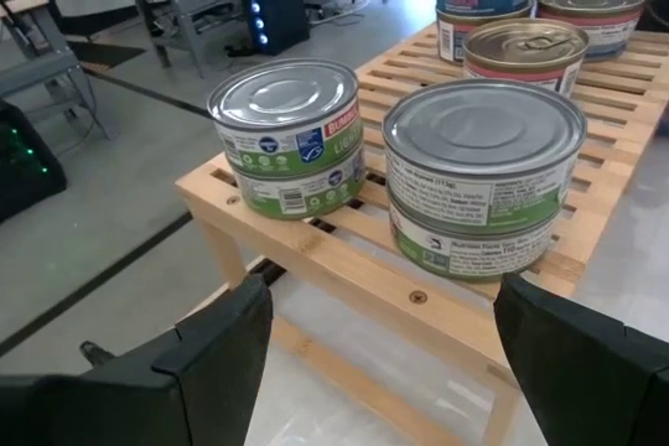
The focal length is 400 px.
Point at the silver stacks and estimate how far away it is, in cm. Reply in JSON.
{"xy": [485, 174], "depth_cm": 14.9}
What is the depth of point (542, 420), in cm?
8.5
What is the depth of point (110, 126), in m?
2.601
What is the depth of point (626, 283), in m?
0.378
